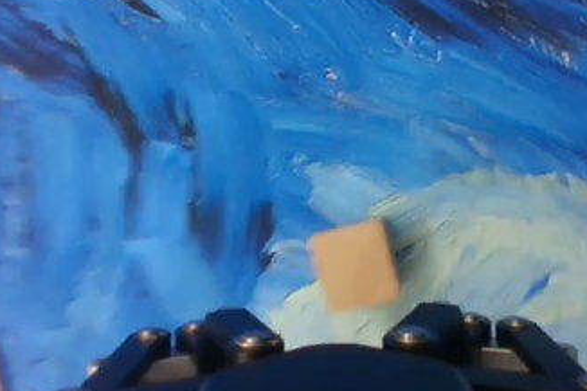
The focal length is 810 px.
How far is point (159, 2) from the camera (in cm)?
34.4
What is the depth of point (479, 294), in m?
0.330
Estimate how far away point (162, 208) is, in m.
0.339
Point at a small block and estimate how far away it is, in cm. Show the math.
Position in the image: (352, 254)
Opposite edges: (345, 228), (364, 307)
Span in pixels = √((364 − 345)² + (307 − 228)²) = 81 px
Actual span ≈ 3.2 cm
Distance = focal length × actual span ÷ span in pixels = 810 × 3.2 ÷ 81 = 32.0 cm
